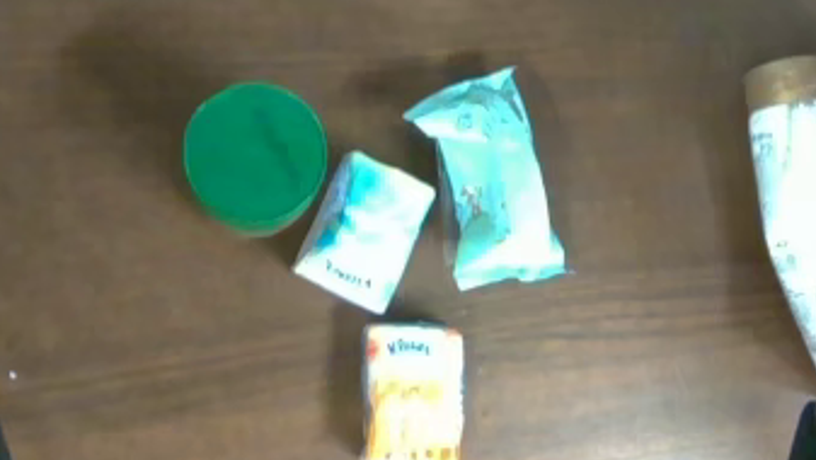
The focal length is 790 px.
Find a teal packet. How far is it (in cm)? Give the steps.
Position in the image: (504, 248)
Edges: (457, 86), (516, 278)
Size in pixels = sqrt((516 - 457)^2 + (278 - 86)^2) = 201 px
Physical size: about 10.9 cm
Depth = focal length * physical size / size in pixels = 790 * 10.9 / 201 = 42.8 cm
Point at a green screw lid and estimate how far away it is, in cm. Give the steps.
Position in the image: (255, 148)
Edges: (255, 83), (255, 233)
Size in pixels = 233 - 83 = 150 px
Physical size: about 6.9 cm
Depth = focal length * physical size / size in pixels = 790 * 6.9 / 150 = 36.3 cm
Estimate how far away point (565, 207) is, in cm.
47.7
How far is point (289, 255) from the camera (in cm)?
44.0
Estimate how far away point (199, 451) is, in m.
0.414
